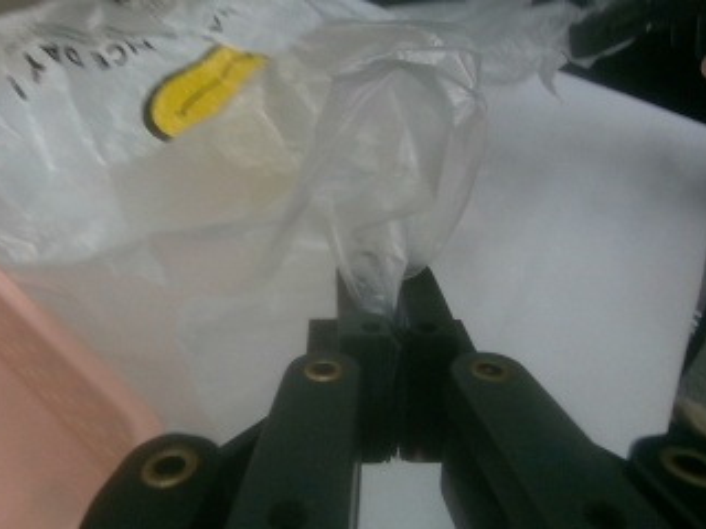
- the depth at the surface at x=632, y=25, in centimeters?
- ~28.6 centimeters
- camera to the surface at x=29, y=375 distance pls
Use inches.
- ~7.2 inches
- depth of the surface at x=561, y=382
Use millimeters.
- ~251 millimeters
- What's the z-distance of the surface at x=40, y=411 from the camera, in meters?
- ~0.196 meters
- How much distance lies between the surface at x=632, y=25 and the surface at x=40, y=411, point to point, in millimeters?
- ~370 millimeters
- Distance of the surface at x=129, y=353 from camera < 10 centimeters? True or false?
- false
